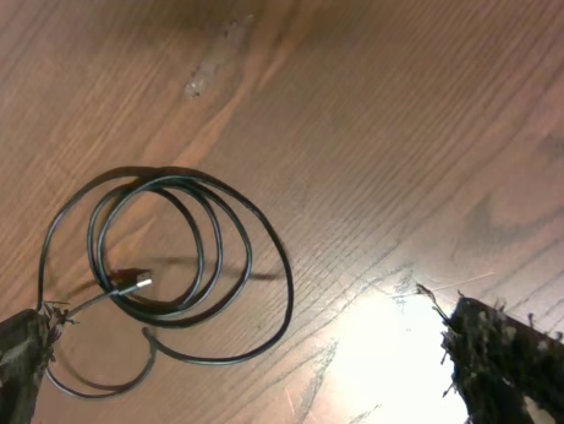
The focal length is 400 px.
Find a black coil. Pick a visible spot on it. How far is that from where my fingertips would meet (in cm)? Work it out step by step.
Where the fingertips would meet: pixel (237, 347), depth ~ 9.5 cm
Black coil: pixel (166, 179), depth ~ 33.8 cm
Forward = object depth - fingertip depth = 33.8 - 9.5 = 24.3 cm
Right of the fingertips ~ -6.1 cm
Down from the fingertips ~ -5.3 cm
Distance = sqrt(forward**2 + right**2 + down**2) = sqrt(24.3**2 + (-6.1)**2 + (-5.3)**2) = 25.6 cm
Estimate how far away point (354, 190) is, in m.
0.307
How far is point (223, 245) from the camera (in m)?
0.336
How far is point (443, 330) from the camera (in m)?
0.302
